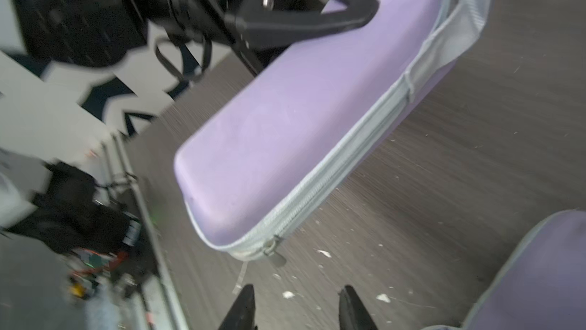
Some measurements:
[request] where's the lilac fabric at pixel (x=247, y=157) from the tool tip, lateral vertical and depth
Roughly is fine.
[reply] left by 3 cm, up by 4 cm, forward by 4 cm
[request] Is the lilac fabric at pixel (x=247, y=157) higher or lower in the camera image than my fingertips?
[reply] higher
